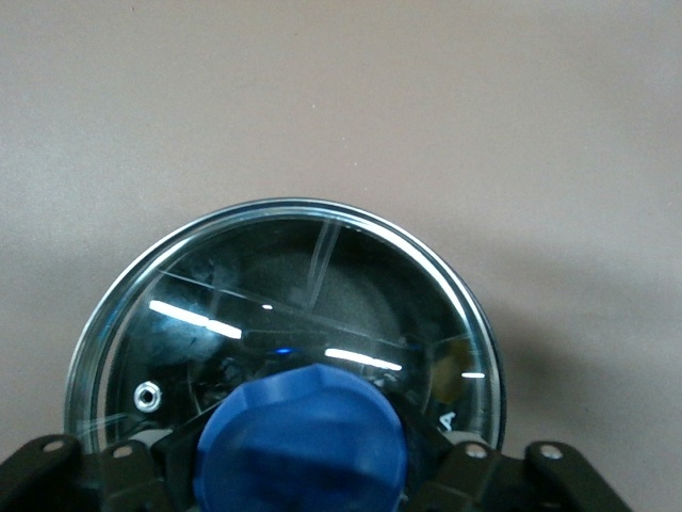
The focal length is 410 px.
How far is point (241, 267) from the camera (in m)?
0.209
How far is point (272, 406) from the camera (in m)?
0.127
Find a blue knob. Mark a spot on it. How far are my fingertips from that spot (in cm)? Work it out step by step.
Where the fingertips would meet: pixel (318, 416), depth ~ 16.4 cm
Blue knob: pixel (309, 437), depth ~ 12.7 cm
Ahead = object depth - fingertip depth = 12.7 - 16.4 = -3.7 cm
Right of the fingertips ~ 0.0 cm
Down from the fingertips ~ -0.8 cm
Distance = sqrt(ahead**2 + right**2 + down**2) = sqrt((-3.7)**2 + 0.0**2 + (-0.8)**2) = 3.8 cm
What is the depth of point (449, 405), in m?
0.192
